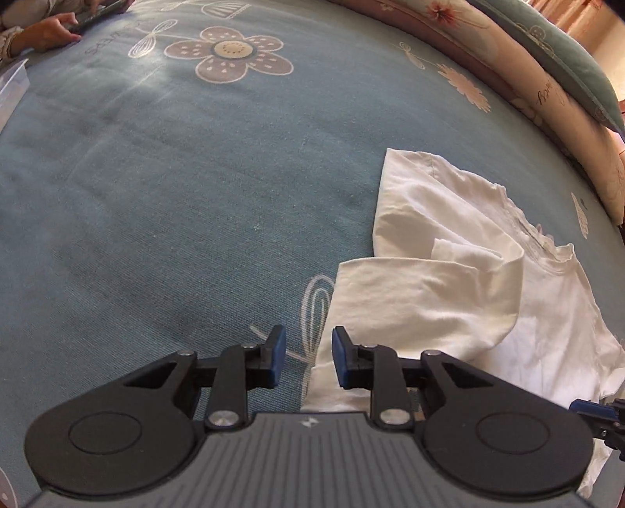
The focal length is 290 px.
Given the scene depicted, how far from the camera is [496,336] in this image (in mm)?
152

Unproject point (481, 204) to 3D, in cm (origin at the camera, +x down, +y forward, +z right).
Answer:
(-7.3, 30.9, 21.2)

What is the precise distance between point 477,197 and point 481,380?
30.8cm

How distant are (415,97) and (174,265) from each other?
1.297 feet

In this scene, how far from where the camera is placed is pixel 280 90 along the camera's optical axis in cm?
28.4

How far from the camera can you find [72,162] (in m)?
0.19

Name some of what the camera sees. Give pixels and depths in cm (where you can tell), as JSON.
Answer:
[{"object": "rolled quilt", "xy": [527, 78]}, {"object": "blue flowered bedsheet", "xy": [176, 195], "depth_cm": 20.2}]

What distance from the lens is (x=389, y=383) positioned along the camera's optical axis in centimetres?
7.4

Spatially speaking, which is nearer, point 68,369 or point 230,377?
point 230,377

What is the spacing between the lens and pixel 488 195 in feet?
1.04

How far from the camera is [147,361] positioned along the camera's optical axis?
156mm

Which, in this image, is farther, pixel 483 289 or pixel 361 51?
pixel 361 51

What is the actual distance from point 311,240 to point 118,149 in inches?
7.56

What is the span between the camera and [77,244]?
0.17 meters

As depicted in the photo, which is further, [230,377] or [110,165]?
[110,165]

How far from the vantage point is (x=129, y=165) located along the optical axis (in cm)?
20.2

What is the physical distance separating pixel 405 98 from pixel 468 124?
0.13 m

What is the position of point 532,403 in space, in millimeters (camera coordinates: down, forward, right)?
(36, 52, 58)
